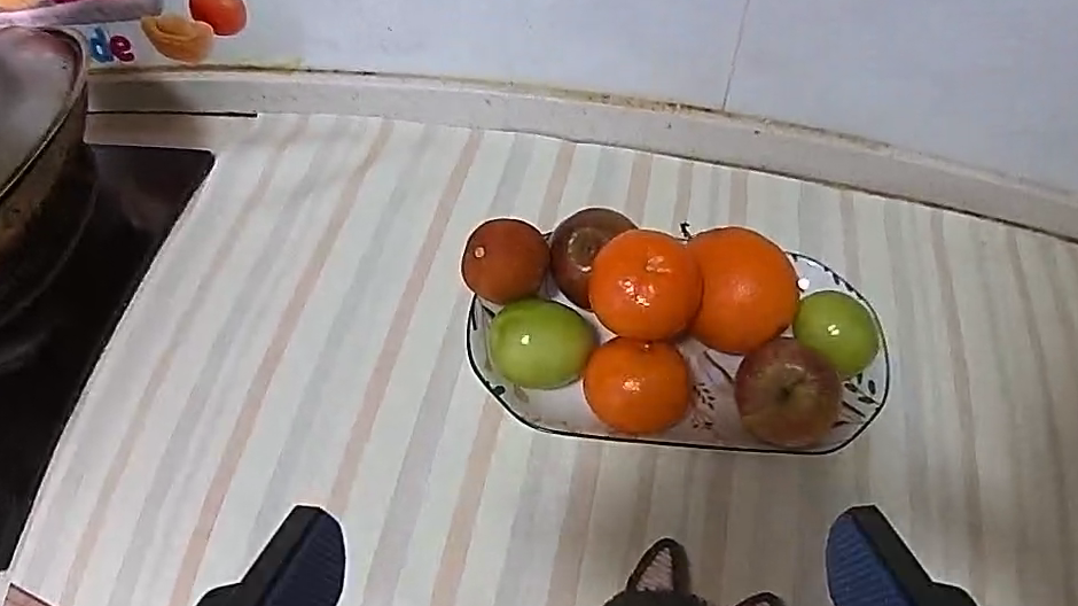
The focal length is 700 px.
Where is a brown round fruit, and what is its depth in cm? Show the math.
Position in the image: (504, 257)
Edge pixels: (494, 303), (515, 219)
Apparent size = sqrt((515 - 494)**2 + (303 - 219)**2) = 87 px
Real size ~ 5.2 cm
Depth = focal length * real size / apparent size = 700 * 5.2 / 87 = 41.8 cm
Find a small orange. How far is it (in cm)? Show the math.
Position in the image: (637, 387)
Edge pixels: (583, 381), (689, 392)
Apparent size = sqrt((689 - 583)**2 + (392 - 381)**2) = 107 px
Real size ~ 6.1 cm
Depth = focal length * real size / apparent size = 700 * 6.1 / 107 = 39.9 cm
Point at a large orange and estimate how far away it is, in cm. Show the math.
Position in the image: (643, 278)
Edge pixels: (591, 274), (701, 296)
Apparent size = sqrt((701 - 591)**2 + (296 - 274)**2) = 112 px
Real size ~ 6.4 cm
Depth = focal length * real size / apparent size = 700 * 6.4 / 112 = 40.0 cm
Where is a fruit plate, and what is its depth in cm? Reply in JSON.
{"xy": [561, 412], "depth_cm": 41.9}
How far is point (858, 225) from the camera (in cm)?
54.4
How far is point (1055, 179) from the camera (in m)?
0.523
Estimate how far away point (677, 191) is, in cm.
55.5
